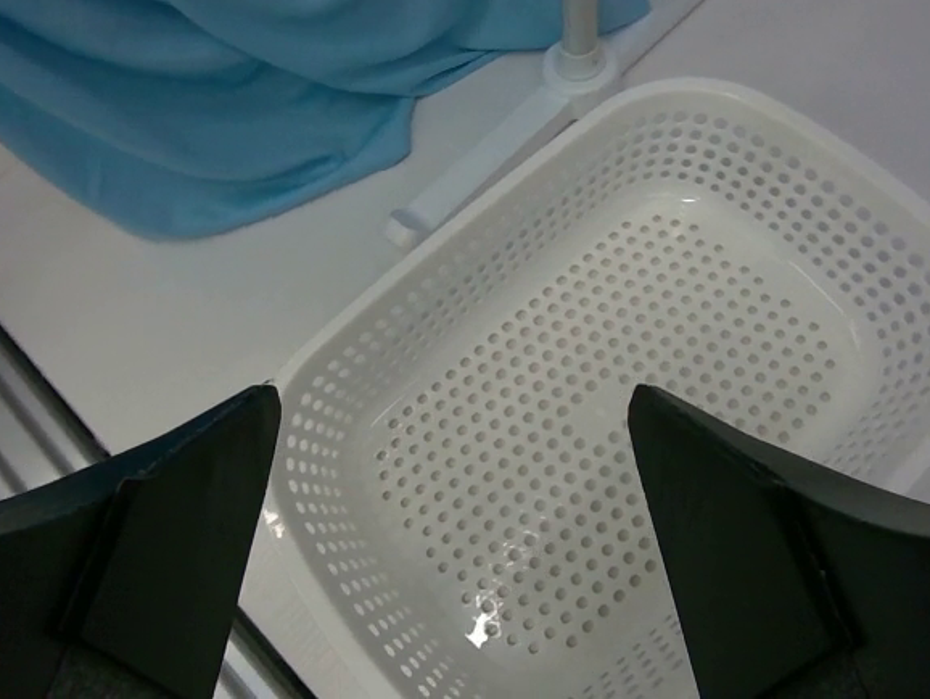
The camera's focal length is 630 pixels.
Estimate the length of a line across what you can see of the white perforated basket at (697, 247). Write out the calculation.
Physical span ~ 35.6 cm
Edges: (354, 666), (866, 160)
Span in pixels = sqrt((866 - 354)**2 + (666 - 160)**2) = 720 px
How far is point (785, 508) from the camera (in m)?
0.081
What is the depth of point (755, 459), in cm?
9.6
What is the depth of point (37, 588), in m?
0.066
